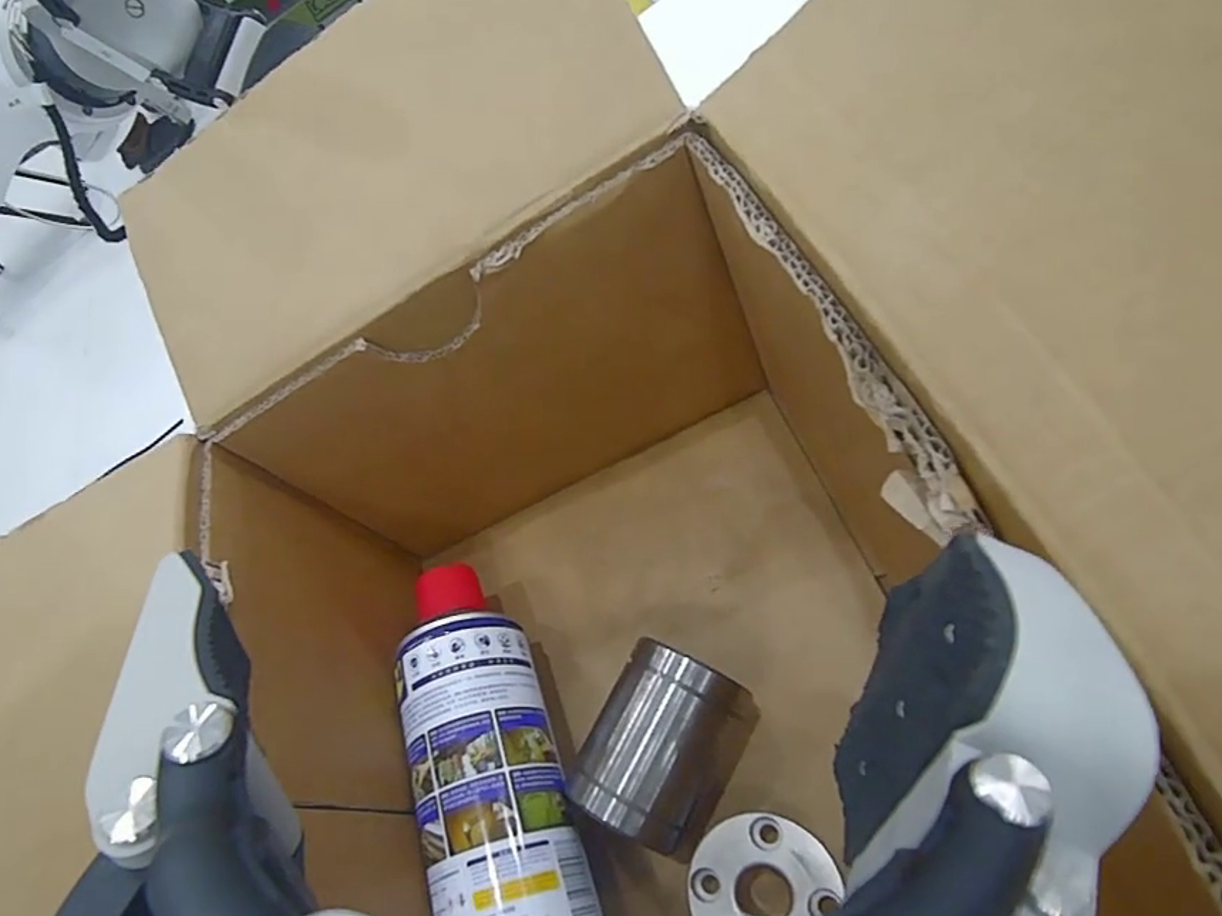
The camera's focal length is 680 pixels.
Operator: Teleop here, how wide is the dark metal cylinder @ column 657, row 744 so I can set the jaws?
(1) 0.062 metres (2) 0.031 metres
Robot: (1) 0.062 metres
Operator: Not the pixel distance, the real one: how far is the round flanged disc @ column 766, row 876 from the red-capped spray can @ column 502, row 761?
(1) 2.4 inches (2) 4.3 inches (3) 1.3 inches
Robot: (2) 4.3 inches
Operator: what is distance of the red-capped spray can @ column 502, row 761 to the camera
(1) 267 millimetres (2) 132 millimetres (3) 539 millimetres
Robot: (1) 267 millimetres
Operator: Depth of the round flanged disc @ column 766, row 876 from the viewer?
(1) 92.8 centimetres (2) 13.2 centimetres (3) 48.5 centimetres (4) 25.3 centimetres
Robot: (4) 25.3 centimetres
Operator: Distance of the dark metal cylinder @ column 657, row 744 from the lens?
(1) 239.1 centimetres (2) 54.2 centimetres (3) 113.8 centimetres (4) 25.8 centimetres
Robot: (4) 25.8 centimetres
